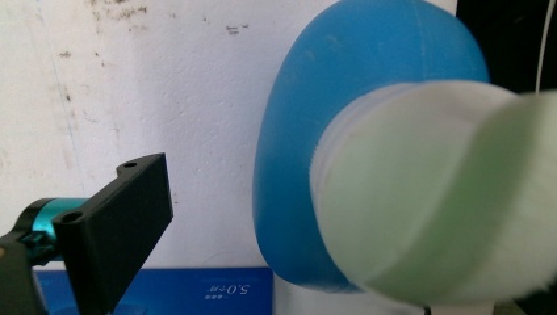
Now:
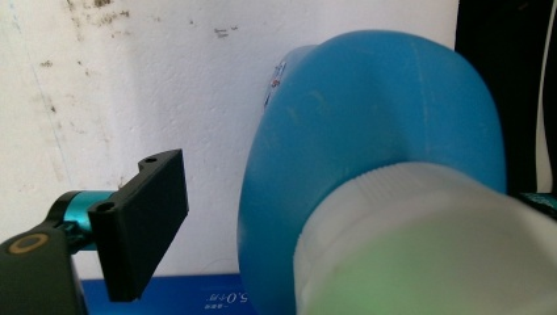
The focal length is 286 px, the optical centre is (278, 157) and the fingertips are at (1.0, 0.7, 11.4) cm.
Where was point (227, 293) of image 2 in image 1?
[228, 285]
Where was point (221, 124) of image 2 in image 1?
[228, 117]
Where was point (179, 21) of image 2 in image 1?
[193, 18]
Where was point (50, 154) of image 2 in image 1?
[62, 141]
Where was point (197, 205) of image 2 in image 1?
[201, 197]
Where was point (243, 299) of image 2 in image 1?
[243, 291]
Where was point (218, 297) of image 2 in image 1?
[219, 288]
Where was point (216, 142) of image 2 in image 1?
[222, 135]
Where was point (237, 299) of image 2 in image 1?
[237, 291]
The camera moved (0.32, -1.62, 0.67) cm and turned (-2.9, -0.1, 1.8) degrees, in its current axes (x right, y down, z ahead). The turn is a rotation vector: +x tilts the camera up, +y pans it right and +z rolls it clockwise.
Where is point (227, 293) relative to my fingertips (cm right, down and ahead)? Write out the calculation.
Same point in image 1: (228, 285)
Lens distortion: small
With the camera's turn undone = (228, 285) rotated by (2.9, 0.1, -1.8) degrees = (233, 269)
Disparity in y = 269 - 293 = -24 px
Pixels from centre = 269 - 157 = 112 px
Depth = (focal length × move down - pixels from centre × move ahead) / disparity = (286 × (-1.62) - 112 × 0.67) / (-24) = (-463.32 - 75.04) / (-24) = -538.36 / (-24) = 22.4 cm
Right of the camera = (x - centre x) × depth / focal length = (227 - 278) × 22.4 / 286 = -4.0 cm
Down from the camera = (y - centre y) × depth / focal length = (293 - 157) × 22.4 / 286 = 10.7 cm
From the fingertips = (right, down, depth) - fingertips = (-4.0, 10.7, 22.4) - (1.0, 0.7, 11.4) = (-5.0, 10.0, 11.0) cm
Would the fingertips close on that exact spot? no
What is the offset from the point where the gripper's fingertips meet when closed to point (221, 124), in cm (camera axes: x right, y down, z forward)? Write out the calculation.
Same point in image 1: (228, 117)
Lens distortion: small
With the camera's turn undone = (228, 117) rotated by (2.9, 0.1, -1.8) degrees = (227, 104)
Disparity in y = 104 - 124 = -20 px
Pixels from centre = 104 - 157 = -53 px
Depth = (focal length × move down - pixels from centre × move ahead) / disparity = (286 × (-1.62) - (-53) × 0.67) / (-20) = (-463.32 - (-35.51)) / (-20) = -427.81 / (-20) = 21.4 cm
Right of the camera = (x - centre x) × depth / focal length = (221 - 278) × 21.4 / 286 = -4.3 cm
Down from the camera = (y - centre y) × depth / focal length = (124 - 157) × 21.4 / 286 = -2.5 cm
From the fingertips = (right, down, depth) - fingertips = (-4.3, -2.5, 21.4) - (1.0, 0.7, 11.4) = (-5.3, -3.2, 10.0) cm
Would the fingertips close on that exact spot? no
